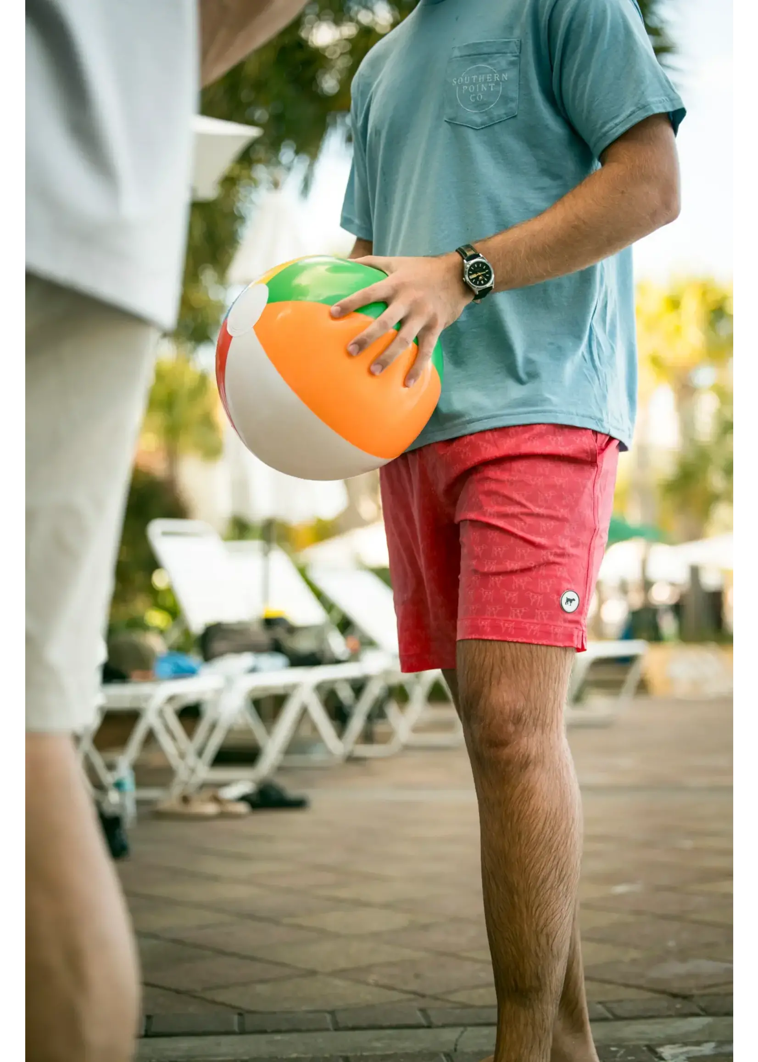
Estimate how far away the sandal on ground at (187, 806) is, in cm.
609.4
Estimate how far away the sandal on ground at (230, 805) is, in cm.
618.4
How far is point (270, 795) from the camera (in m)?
6.328
